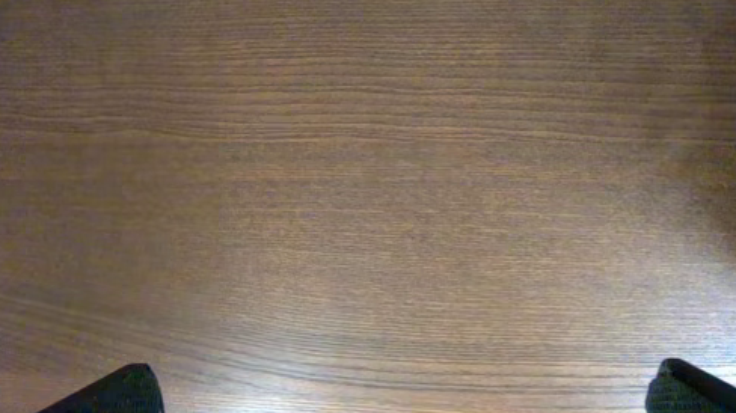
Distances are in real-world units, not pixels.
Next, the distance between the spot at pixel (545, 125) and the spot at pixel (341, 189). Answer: Approx. 13.3cm.
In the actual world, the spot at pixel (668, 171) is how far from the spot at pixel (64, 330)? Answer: Approx. 42.6cm.
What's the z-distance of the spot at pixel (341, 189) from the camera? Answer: Approx. 31.9cm.
